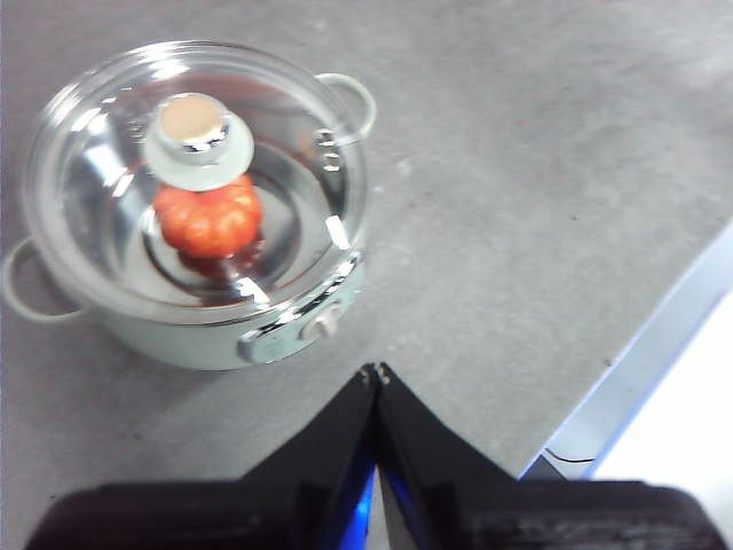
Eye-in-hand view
**Depth estimate for the spot at (528, 328), please. A rough figure will do.**
roughly 21 inches

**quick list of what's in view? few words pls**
lidded pot, pumpkin-like item inside, black gripper

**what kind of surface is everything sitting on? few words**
plain grey, slightly speckled surface

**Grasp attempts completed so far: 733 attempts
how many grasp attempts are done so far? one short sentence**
733 grasp attempts are done so far.

**Is the spot at (462, 46) farther from the camera than the pot located at (183, 332), or is it the other way around?**
the spot at (462, 46)

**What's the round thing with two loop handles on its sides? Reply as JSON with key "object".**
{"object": "cooking pot"}

**So how much further back is the spot at (164, 18) than the spot at (513, 311), then? A rough figure will do.**
roughly 3 inches

**Which is farther from the spot the photo was taken from, the spot at (61, 81) or the orange pumpkin located at (207, 217)?**
the spot at (61, 81)

